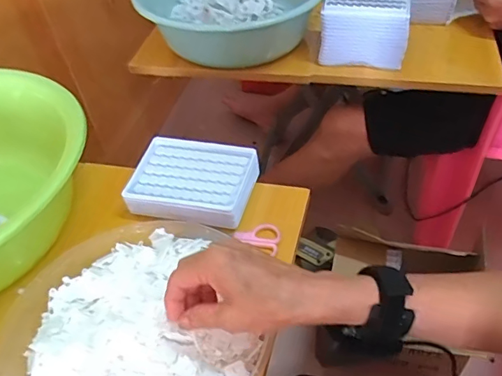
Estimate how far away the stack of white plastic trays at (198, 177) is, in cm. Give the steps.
Edges: (132, 173), (251, 192)
True size ≈ 14.2 cm
Size in the image = √((251 - 132)² + (192 - 173)²) = 121 px
Focal length ≈ 470 px
Depth = focal length · true size / size in the image = 470 · 14.2 / 121 = 55.2 cm
